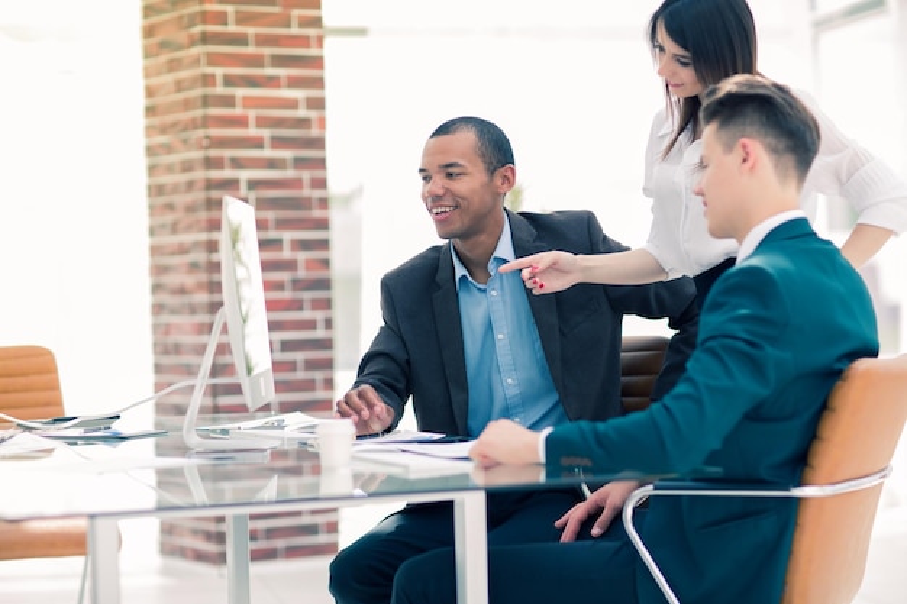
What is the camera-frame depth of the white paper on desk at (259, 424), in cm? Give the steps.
Opposite edges: (198, 427), (318, 424)
True span parallel to the image plane: about 26.4 cm
Span in the image = sqrt((318 - 198)^2 + (427 - 424)^2) = 120 px
Focal length: about 1280 px
Distance from the camera = focal length * true span / span in the image = 1280 * 26.4 / 120 = 281.6 cm
